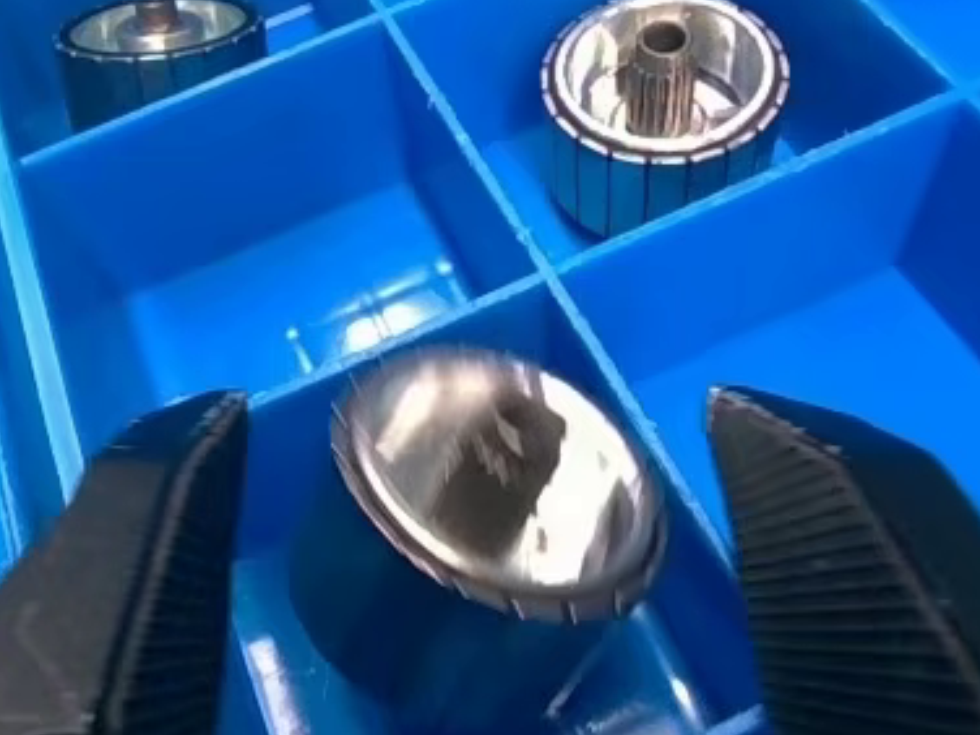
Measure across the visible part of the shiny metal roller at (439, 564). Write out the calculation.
Physical size ~ 3.9 cm
Endpoints: (350, 680), (575, 390)
Size in pixels = sqrt((575 - 350)**2 + (680 - 390)**2) = 367 px
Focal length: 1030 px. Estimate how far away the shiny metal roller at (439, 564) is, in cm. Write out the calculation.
Distance from the camera = focal length * physical size / size in pixels = 1030 * 3.9 / 367 = 10.9 cm
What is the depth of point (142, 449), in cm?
8.2
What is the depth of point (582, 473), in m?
0.10
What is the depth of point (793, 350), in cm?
15.0
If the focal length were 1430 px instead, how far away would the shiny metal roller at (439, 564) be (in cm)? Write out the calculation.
Distance from the camera = focal length * physical size / size in pixels = 1430 * 3.9 / 367 = 15.2 cm
